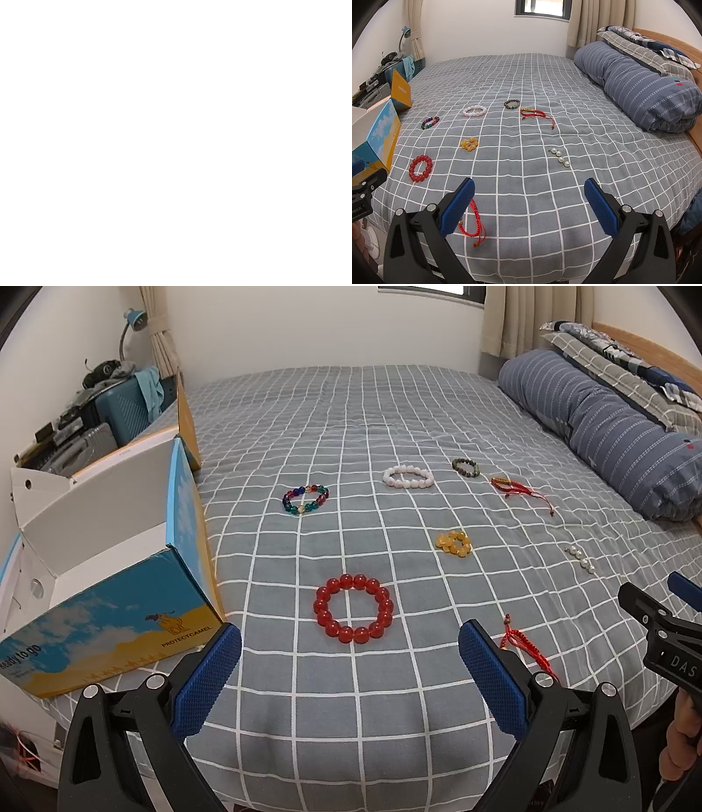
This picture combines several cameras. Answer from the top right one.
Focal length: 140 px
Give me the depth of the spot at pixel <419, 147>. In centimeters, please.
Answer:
26.7 centimeters
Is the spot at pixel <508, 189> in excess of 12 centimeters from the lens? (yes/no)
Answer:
yes
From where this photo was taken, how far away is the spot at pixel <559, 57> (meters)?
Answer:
1.000 meters
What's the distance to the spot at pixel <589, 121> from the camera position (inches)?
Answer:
14.8 inches
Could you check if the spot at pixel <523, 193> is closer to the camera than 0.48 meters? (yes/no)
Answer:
yes
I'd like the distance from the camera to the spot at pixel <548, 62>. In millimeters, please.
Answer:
905 millimeters
